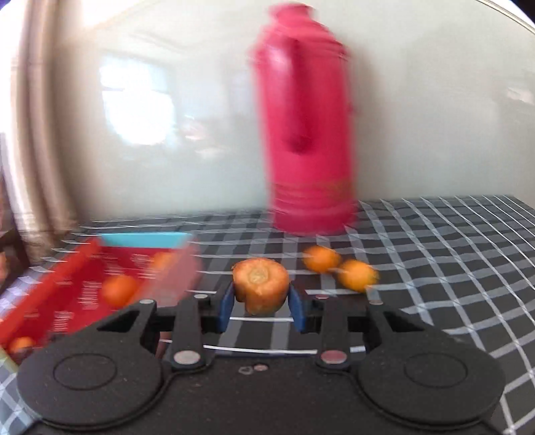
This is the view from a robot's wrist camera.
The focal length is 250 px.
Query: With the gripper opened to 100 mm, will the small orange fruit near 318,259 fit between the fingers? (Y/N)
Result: Y
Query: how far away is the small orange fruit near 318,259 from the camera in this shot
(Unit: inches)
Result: 10.7 in
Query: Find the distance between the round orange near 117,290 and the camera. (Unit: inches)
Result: 9.3 in
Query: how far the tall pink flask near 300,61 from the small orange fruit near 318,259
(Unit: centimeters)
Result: 24.6 cm
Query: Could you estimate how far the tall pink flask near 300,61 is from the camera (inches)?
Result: 10.3 in
